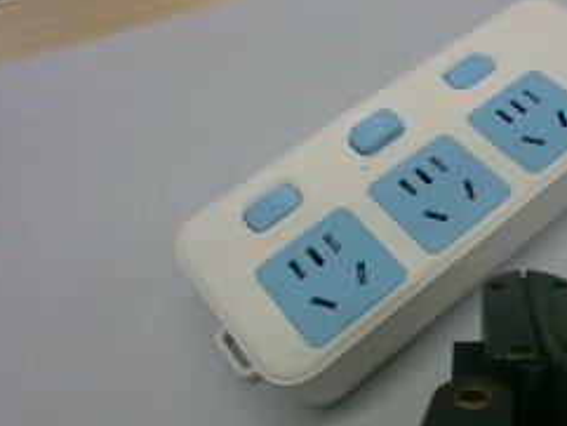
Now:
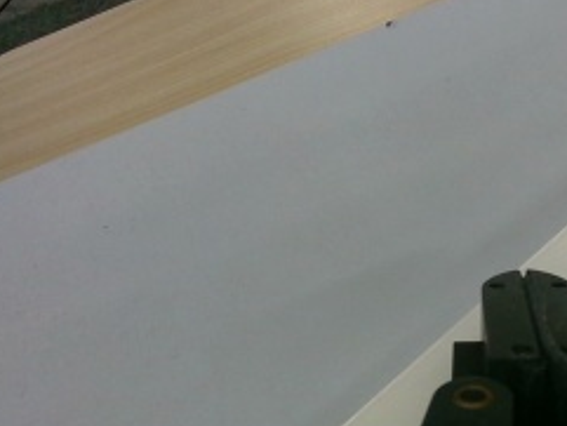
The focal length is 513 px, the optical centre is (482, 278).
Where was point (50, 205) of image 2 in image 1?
[25, 86]
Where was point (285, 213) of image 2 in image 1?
[225, 91]
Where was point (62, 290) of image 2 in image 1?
[29, 142]
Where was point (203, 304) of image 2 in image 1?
[151, 150]
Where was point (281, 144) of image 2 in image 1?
[226, 48]
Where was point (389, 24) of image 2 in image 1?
out of view
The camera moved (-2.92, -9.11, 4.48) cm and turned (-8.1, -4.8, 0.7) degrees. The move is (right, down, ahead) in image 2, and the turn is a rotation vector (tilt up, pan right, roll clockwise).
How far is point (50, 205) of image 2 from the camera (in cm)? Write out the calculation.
In image 1: (25, 86)
Lens distortion: small
Without the rotation = (25, 86) rotated by (8.1, 4.8, -0.7) degrees = (69, 21)
Disparity in y = 21 − 205 = -184 px
Pixels from centre = 21 − 278 = -257 px
Depth = (focal length × move down − pixels from centre × move ahead) / disparity = (513 × (-9.11) − (-257) × 4.48) / (-184) = (-4673.43 − (-1151.36)) / (-184) = -3522.07 / (-184) = 19.1 cm
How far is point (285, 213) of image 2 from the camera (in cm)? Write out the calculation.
In image 1: (225, 91)
Lens distortion: small
Without the rotation = (225, 91) rotated by (8.1, 4.8, -0.7) degrees = (260, 16)
Disparity in y = 16 − 213 = -197 px
Pixels from centre = 16 − 278 = -262 px
Depth = (focal length × move down − pixels from centre × move ahead) / disparity = (513 × (-9.11) − (-262) × 4.48) / (-197) = (-4673.43 − (-1173.76)) / (-197) = -3499.67 / (-197) = 17.8 cm
